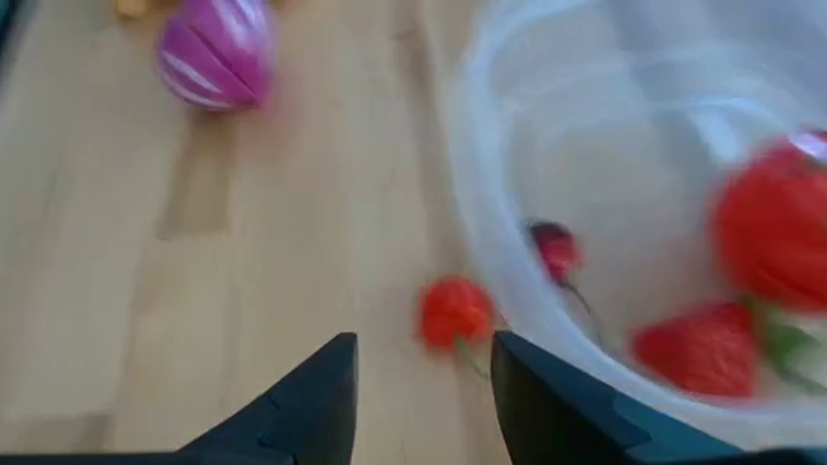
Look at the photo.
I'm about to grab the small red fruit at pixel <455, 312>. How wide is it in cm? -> 2.6cm.
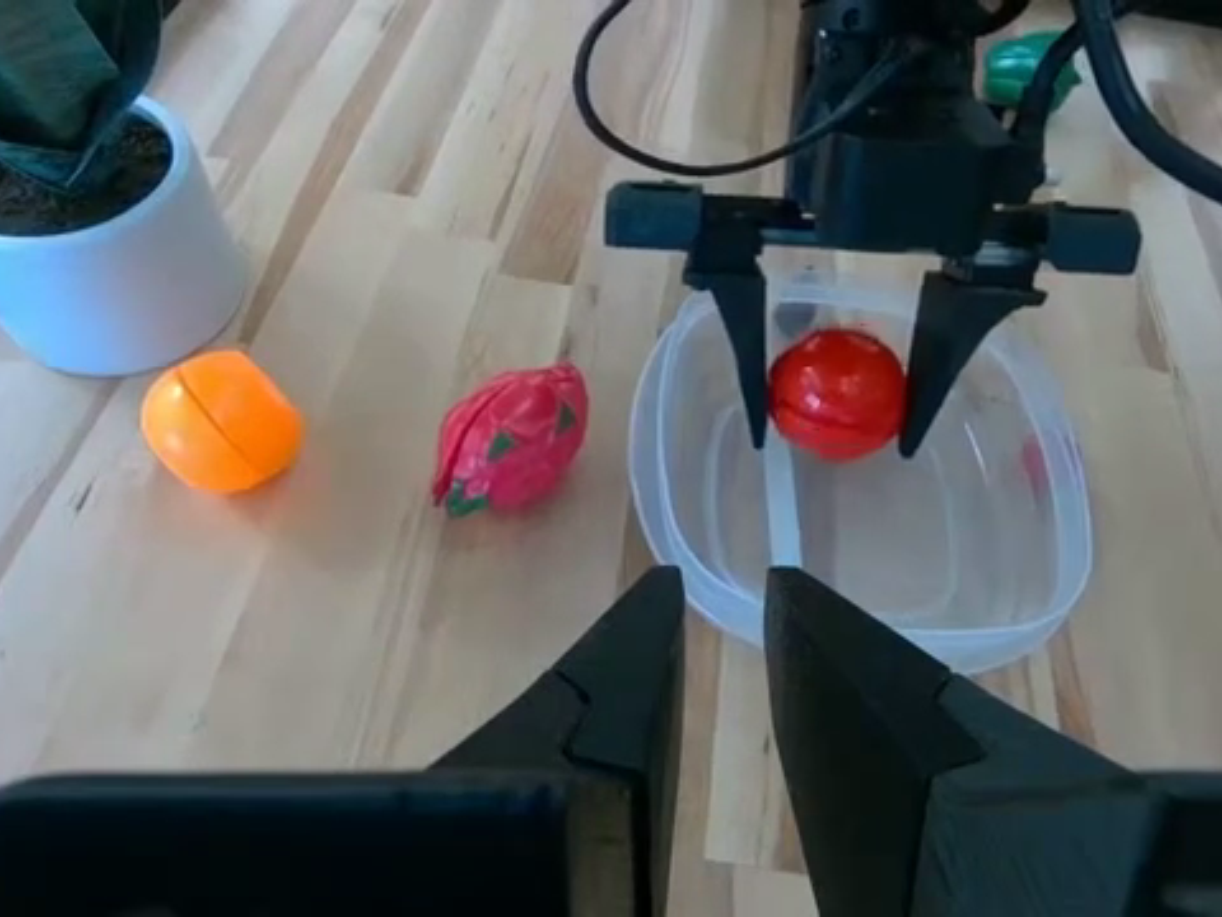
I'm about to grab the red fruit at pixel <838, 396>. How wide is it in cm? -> 5.2cm.
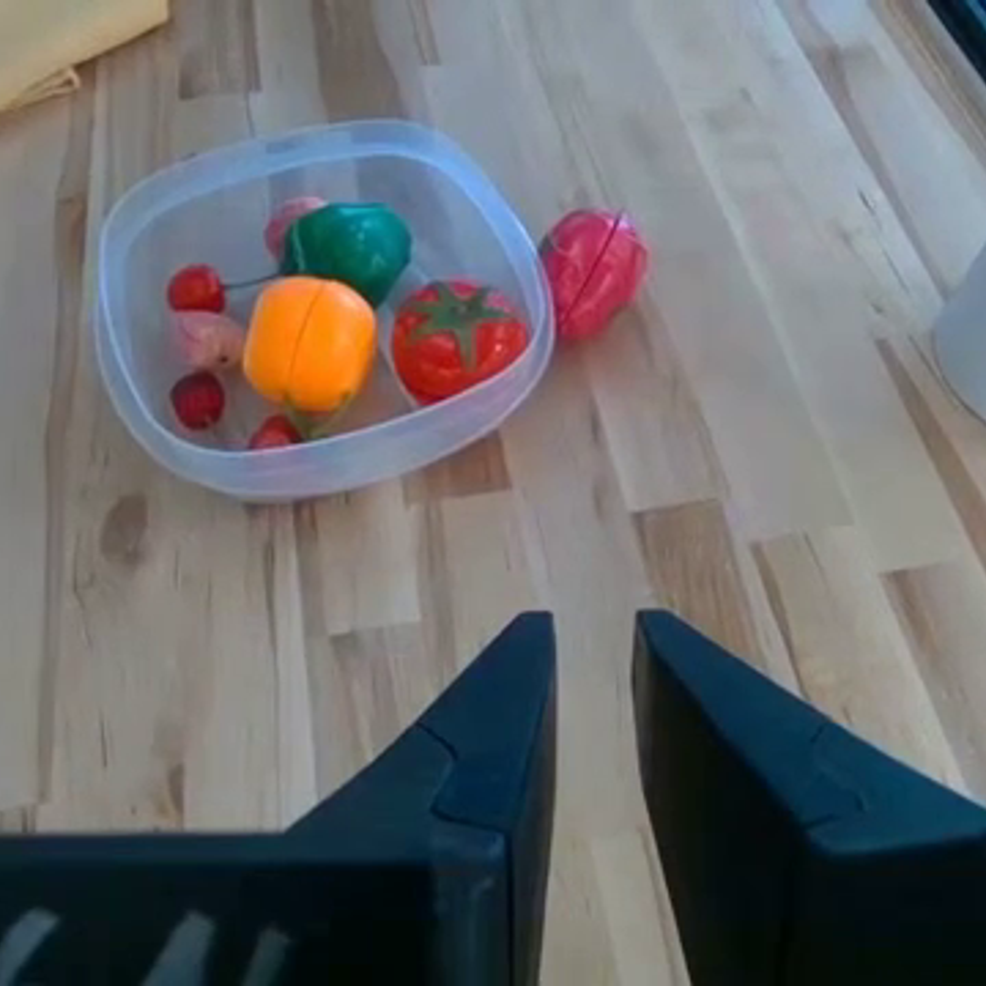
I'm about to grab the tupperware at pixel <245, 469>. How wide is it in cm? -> 18.1cm.
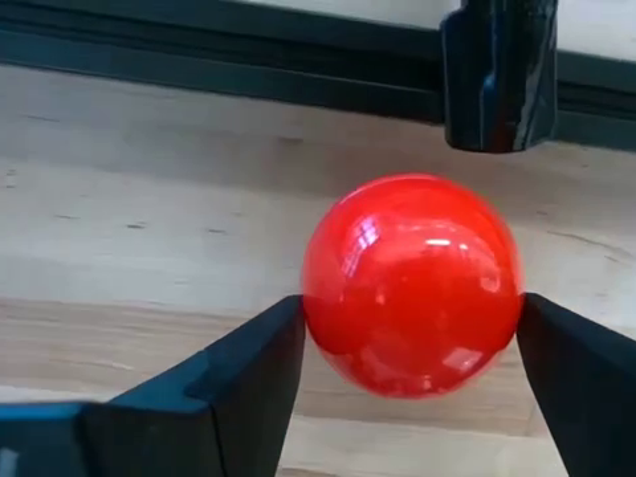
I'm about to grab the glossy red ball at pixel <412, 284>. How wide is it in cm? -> 5.0cm.
